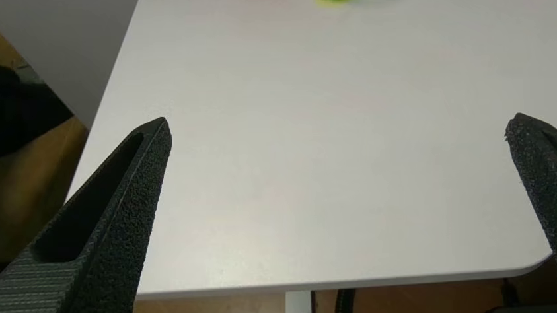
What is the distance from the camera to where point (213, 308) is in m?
1.126

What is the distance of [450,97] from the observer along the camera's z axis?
0.398 metres

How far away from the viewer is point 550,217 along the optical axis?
0.096 meters

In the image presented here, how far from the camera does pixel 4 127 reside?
42.43 inches

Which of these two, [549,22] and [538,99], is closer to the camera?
[538,99]

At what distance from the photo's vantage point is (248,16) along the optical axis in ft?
1.701

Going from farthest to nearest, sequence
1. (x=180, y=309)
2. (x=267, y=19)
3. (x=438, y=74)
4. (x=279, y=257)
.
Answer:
1. (x=180, y=309)
2. (x=267, y=19)
3. (x=438, y=74)
4. (x=279, y=257)

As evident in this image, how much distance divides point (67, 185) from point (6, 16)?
67.0cm

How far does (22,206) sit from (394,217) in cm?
140.5

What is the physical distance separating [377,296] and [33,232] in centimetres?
104.2

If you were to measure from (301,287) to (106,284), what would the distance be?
0.271m

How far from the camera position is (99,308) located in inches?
3.24

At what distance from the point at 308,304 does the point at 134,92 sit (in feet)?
2.404

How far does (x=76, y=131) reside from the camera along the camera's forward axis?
1544mm

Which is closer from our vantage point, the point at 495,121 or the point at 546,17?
the point at 495,121

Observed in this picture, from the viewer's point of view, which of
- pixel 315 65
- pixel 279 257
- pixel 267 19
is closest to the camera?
pixel 279 257

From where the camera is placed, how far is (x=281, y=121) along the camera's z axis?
0.423 metres

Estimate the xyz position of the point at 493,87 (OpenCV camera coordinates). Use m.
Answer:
(0.208, -0.067, 0.395)

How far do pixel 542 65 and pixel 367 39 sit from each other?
0.583ft

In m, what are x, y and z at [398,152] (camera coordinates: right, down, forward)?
(0.108, -0.003, 0.377)

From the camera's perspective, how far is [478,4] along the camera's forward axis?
457mm

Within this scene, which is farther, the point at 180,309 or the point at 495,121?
the point at 180,309

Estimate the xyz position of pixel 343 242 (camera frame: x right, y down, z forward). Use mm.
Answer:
(53, 69, 343)
